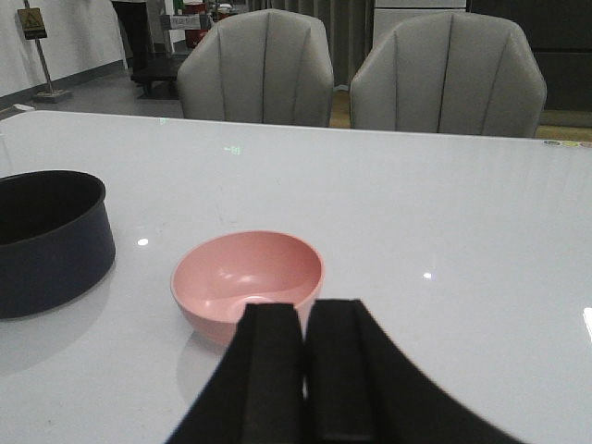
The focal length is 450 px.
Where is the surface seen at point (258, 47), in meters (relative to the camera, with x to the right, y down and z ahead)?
(-0.103, -0.491, 1.372)

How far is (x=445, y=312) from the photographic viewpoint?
0.44 m

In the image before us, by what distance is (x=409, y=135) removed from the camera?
2.880ft

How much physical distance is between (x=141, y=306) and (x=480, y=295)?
0.34m

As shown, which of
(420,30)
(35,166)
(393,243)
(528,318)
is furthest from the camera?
(420,30)

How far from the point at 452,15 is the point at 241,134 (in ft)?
2.36

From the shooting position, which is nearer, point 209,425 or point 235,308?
point 209,425

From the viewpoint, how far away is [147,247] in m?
0.55

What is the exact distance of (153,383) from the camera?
1.219ft

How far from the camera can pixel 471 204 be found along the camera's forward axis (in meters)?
0.63

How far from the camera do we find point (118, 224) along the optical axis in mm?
599

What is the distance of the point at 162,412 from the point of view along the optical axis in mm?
347

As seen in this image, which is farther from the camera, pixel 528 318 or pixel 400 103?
pixel 400 103

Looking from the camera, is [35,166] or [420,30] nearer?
[35,166]

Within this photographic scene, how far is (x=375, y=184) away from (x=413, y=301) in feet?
0.89

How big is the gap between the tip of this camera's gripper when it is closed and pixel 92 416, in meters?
0.30

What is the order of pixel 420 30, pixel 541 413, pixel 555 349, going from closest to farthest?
pixel 541 413 < pixel 555 349 < pixel 420 30

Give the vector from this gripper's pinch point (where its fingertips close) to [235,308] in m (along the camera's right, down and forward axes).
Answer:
(-0.057, 0.060, 0.314)

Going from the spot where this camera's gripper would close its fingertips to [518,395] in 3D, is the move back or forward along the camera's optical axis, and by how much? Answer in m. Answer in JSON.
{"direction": "forward", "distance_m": 0.236}

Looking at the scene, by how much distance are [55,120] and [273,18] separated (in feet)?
2.27

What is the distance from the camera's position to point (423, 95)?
4.085ft

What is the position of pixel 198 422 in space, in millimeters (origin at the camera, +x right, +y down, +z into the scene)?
(-15, 33, 72)

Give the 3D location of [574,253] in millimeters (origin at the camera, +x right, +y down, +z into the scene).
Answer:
(317, 48, 518)

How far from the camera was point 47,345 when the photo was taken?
0.41 m

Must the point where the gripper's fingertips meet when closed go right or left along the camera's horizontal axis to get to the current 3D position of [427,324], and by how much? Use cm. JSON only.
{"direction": "right", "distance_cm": 12.1}

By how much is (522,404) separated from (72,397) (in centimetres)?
34.6

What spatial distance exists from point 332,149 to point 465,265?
383 mm
